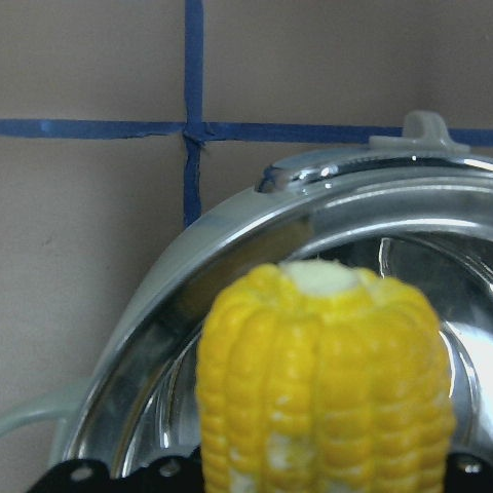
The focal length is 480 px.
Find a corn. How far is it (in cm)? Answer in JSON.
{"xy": [324, 375], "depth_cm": 10.2}
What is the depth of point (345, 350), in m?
0.104
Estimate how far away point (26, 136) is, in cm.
24.5
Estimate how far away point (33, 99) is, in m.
0.243
